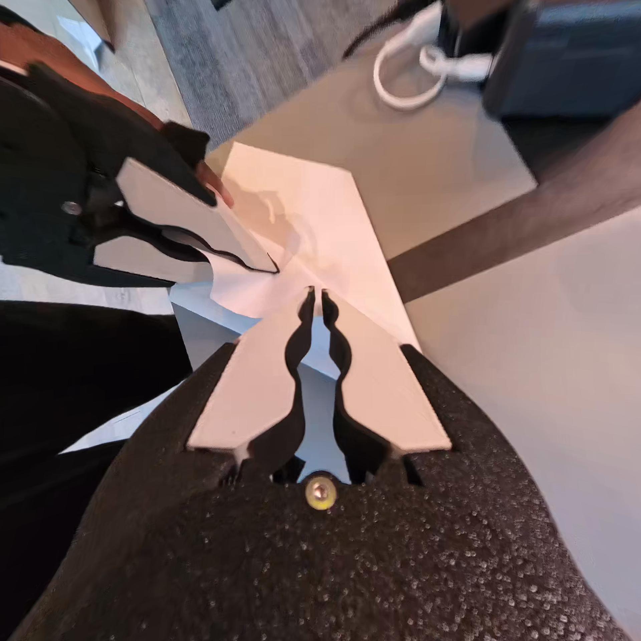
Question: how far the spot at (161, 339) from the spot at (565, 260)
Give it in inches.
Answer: About 21.0 inches

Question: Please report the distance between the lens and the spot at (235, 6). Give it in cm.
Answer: About 104.2 centimetres

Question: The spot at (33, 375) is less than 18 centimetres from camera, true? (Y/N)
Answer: N

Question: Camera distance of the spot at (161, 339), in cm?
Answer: About 47.5 centimetres

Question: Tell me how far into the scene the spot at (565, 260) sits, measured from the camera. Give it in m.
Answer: About 0.154 metres

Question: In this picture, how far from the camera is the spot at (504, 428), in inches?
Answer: About 6.2 inches

